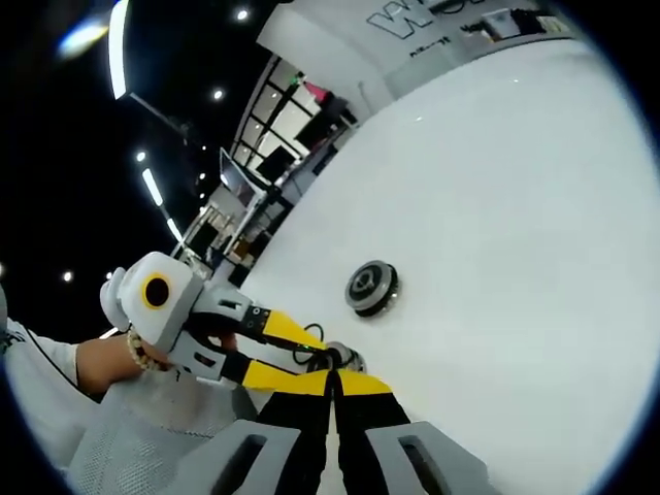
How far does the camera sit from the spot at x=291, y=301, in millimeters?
About 284 mm

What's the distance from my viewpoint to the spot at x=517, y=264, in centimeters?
About 9.2 cm

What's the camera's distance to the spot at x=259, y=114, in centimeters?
About 315.2 cm

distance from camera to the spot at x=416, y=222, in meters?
About 0.191 m

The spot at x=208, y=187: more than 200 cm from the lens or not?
Yes

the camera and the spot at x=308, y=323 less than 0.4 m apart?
Yes

